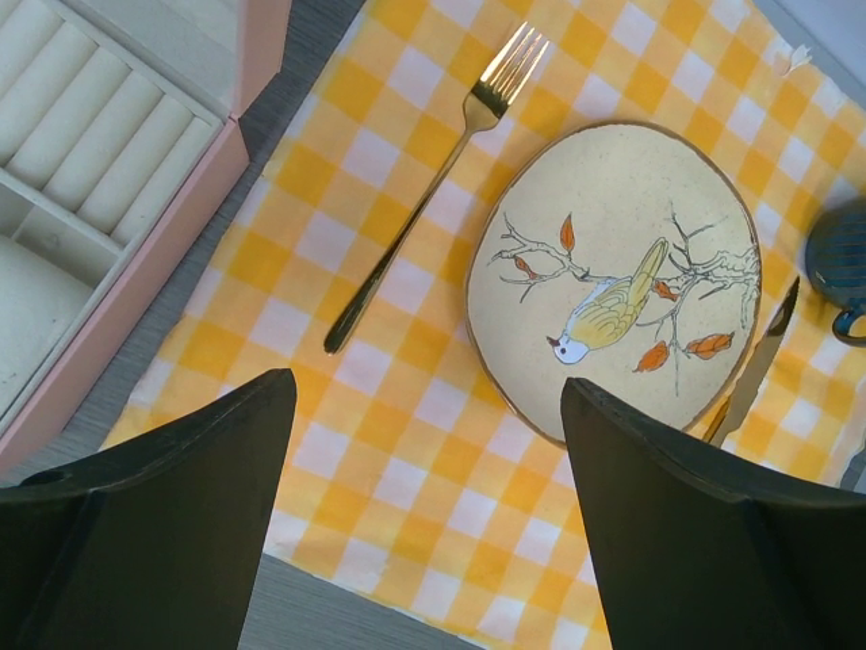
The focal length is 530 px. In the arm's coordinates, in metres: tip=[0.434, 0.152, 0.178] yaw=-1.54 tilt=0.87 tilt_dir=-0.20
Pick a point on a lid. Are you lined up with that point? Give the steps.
Lid: pixel (194, 41)
Going straight down, the gripper lands at: (356, 347)
Offset right in the image: about -0.071 m
Offset up in the image: about 0.121 m
Image right, in the arm's axes = (cos(yaw), sin(yaw)) = (cos(-1.54), sin(-1.54)) = (0.031, -1.000)
Image up, in the arm's axes = (-sin(yaw), cos(yaw)) = (1.000, 0.031)
Move = offset right * image right + offset up * image up = -0.071 * (0.031, -1.000) + 0.121 * (1.000, 0.031) = (0.119, 0.075) m
Goal = tip + move = (0.434, 0.152) + (0.119, 0.075) = (0.553, 0.227) m
Length of the move = sqrt(0.119^2 + 0.075^2) = 0.141 m
Lined up (within 0.02 m)? 0.141 >= 0.02, so no
